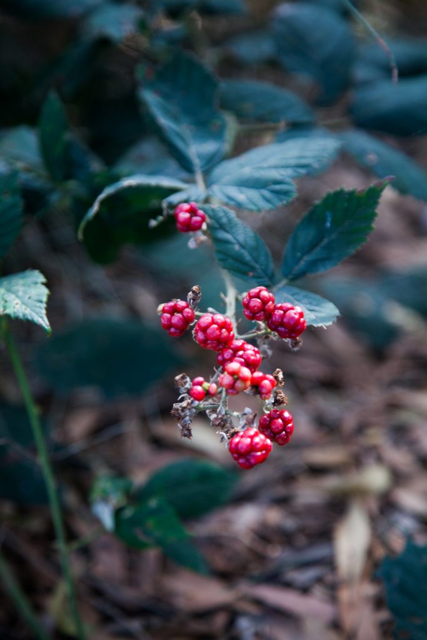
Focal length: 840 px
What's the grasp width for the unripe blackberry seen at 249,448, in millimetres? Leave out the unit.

13

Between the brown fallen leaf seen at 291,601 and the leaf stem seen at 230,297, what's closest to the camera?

leaf stem

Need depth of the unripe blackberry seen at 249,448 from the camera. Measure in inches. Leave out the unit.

10

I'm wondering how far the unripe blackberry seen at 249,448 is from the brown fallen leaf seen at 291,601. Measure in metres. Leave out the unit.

0.17

